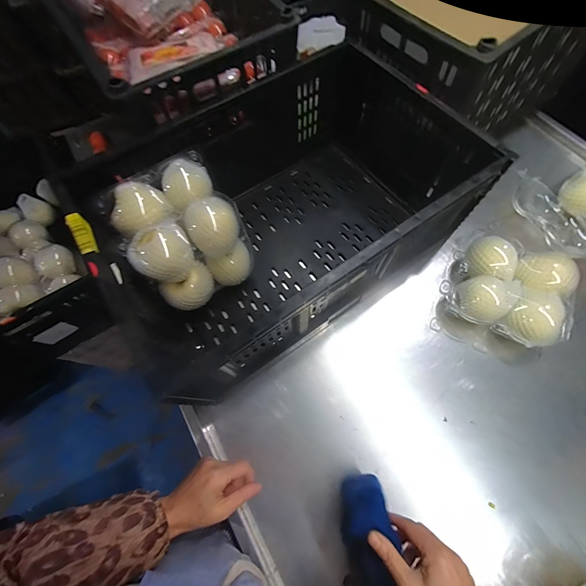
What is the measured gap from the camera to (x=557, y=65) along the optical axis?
60.9cm

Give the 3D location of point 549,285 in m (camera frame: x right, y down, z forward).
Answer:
(0.442, -0.012, 0.481)

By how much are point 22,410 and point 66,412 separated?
0.176m

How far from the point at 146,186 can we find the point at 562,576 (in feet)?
2.828

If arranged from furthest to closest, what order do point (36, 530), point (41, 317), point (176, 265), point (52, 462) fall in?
point (52, 462) > point (41, 317) > point (176, 265) > point (36, 530)

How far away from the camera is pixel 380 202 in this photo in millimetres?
653

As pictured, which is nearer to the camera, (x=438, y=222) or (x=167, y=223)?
(x=167, y=223)

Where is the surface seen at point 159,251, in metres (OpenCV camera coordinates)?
(-0.203, -0.063, 0.425)

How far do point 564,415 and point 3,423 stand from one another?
1911mm

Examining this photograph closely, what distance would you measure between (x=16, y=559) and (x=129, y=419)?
1165 millimetres

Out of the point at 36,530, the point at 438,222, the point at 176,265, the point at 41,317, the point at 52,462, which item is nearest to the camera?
the point at 36,530

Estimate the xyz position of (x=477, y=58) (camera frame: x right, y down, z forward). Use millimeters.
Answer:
(279, -354, 421)

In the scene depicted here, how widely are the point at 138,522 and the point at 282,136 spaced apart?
27.52 inches

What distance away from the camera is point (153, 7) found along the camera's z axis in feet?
1.693

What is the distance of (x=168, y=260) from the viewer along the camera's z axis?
429 mm

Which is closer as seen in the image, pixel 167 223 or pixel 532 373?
pixel 167 223

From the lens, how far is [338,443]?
477 millimetres

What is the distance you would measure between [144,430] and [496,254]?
148.2 cm

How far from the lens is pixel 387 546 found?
310mm

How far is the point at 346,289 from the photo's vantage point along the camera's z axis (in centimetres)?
47.4

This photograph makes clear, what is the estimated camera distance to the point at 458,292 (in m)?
0.520

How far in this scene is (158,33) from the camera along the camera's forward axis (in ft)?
1.820
